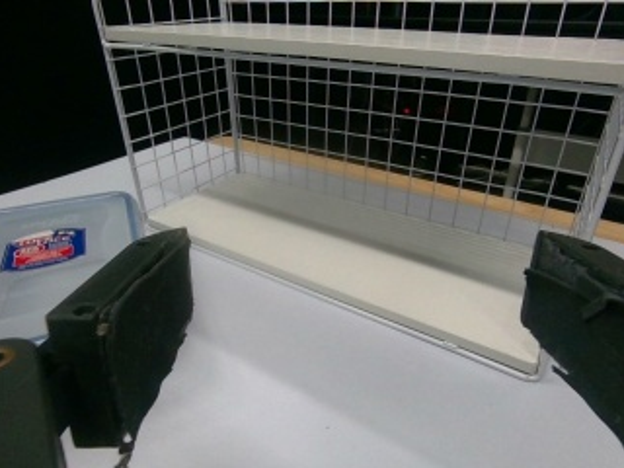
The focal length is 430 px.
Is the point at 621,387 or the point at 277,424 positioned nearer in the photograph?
the point at 621,387

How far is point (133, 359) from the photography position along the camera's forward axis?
7.2cm

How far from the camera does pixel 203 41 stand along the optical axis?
30.4 centimetres

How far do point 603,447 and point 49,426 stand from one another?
29.2 cm

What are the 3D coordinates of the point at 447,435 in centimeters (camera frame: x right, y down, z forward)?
(7.9, 11.8, 24.7)

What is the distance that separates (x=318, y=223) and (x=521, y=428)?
0.261 meters

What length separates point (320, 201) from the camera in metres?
0.492

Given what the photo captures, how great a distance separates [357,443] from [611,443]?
0.481 ft

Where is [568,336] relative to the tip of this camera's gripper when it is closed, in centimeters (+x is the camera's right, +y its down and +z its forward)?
(3.9, 1.3, -3.3)

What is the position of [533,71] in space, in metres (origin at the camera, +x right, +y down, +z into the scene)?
(0.109, -0.080, 0.207)

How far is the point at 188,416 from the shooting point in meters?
0.259

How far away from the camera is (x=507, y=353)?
0.935 ft

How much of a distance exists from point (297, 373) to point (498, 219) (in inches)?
12.28

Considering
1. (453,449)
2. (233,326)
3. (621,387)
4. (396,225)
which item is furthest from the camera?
(396,225)

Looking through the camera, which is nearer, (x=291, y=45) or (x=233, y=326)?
(x=291, y=45)

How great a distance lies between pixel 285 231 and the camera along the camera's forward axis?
43.2cm

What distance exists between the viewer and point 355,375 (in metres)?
0.287

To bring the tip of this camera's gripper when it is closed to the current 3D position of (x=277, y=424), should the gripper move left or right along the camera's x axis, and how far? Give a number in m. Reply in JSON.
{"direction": "left", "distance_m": 0.030}

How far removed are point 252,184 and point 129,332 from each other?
47.6cm

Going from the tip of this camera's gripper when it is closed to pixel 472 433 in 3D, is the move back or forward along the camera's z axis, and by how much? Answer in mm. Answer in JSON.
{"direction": "forward", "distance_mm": 136}

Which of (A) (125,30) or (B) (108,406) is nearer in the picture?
(B) (108,406)

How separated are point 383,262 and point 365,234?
51 mm

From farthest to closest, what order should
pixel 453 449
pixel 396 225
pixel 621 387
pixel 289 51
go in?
1. pixel 396 225
2. pixel 289 51
3. pixel 453 449
4. pixel 621 387

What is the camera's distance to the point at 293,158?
0.655m

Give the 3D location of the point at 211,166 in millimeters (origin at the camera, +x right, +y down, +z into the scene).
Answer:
(-147, -99, 624)

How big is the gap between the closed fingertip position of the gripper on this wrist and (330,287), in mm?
242

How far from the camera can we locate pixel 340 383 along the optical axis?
28.1cm
